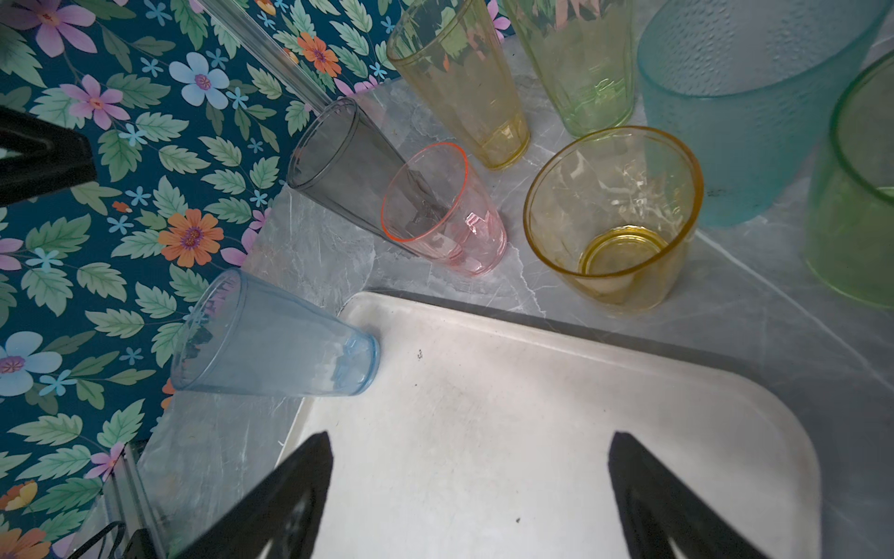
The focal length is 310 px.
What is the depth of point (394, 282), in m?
0.36
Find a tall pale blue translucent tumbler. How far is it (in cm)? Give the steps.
Position in the image: (259, 344)
Edges: (272, 395), (280, 289)
Apparent size = √((280 − 272)² + (395 − 289)²) = 106 px
True size ≈ 7.7 cm
Depth = focal length × true size / apparent size = 310 × 7.7 / 106 = 22.5 cm
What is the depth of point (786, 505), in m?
0.14
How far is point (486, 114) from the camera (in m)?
0.28
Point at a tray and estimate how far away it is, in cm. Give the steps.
Position in the image: (470, 443)
Edges: (293, 425), (800, 425)
Apparent size = 800 − 293 = 507 px
True size ≈ 40.1 cm
Depth = focal length × true size / apparent size = 310 × 40.1 / 507 = 24.5 cm
